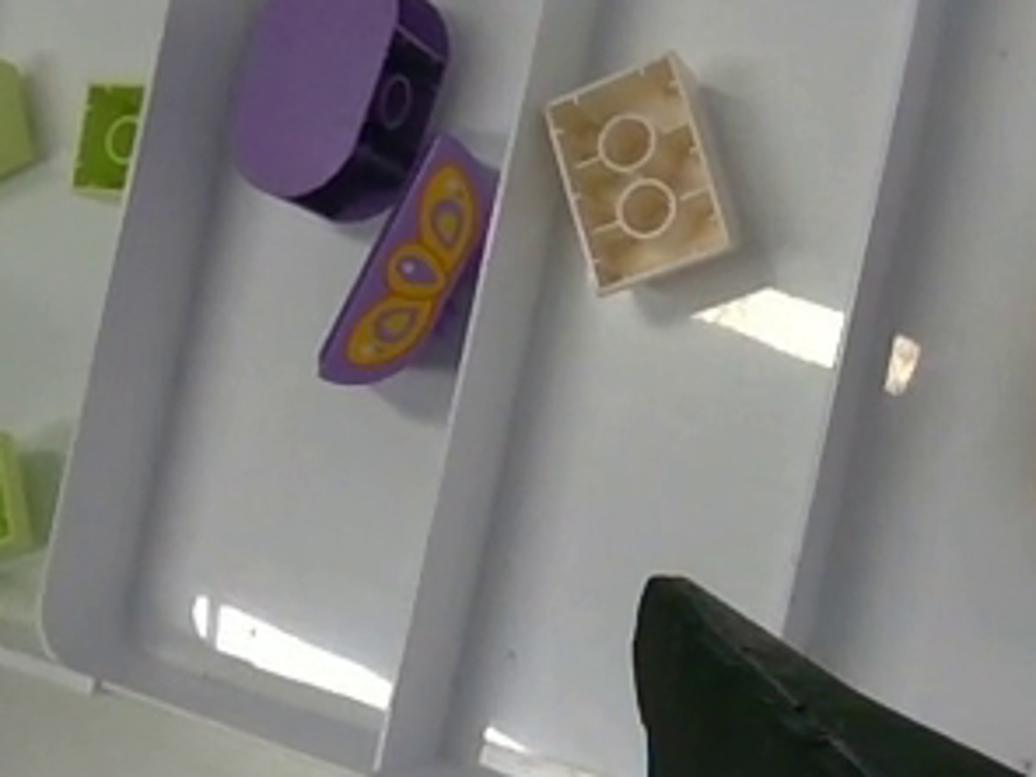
If I flick the purple round block at column 344, row 127 sideways toward whichever left-or-right border of the image is farthest, does it go left or right? right
Which horizontal direction in the image must a gripper holding the lone tan brick at column 638, row 173 go to deliver it to the purple round block at column 344, row 127, left or right? left
